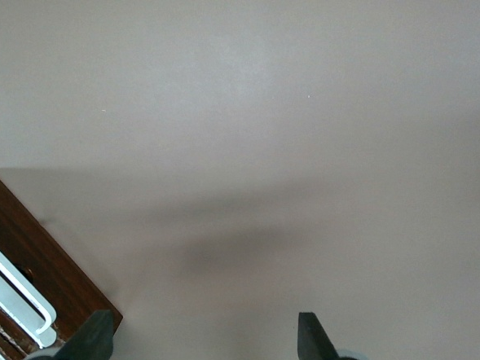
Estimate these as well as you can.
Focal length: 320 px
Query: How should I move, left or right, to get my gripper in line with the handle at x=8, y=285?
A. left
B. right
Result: A
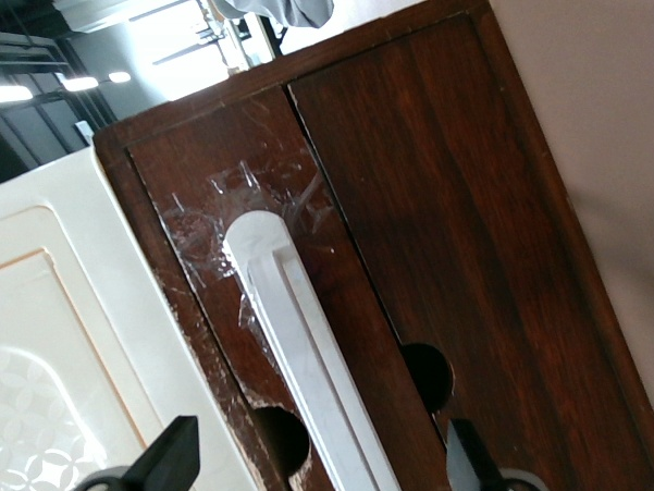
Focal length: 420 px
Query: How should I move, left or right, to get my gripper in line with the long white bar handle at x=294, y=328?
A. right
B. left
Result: B
